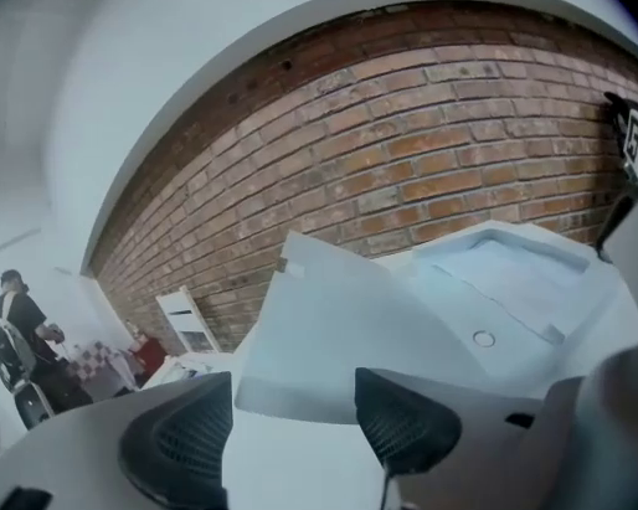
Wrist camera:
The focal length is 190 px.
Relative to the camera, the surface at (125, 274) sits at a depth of 37.0 inches.
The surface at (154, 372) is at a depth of 41.8 inches.
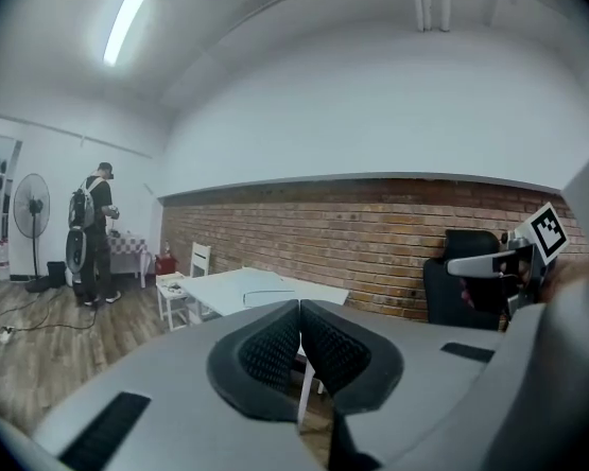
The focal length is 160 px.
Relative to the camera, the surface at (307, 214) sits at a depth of 41.9 inches.
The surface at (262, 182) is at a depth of 45.1 inches.
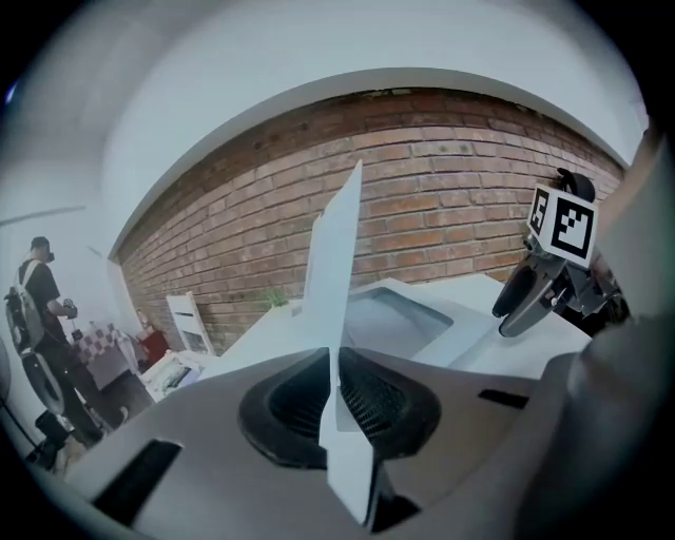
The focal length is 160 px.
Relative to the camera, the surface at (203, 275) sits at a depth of 26.7 inches.
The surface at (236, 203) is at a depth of 21.7 inches.
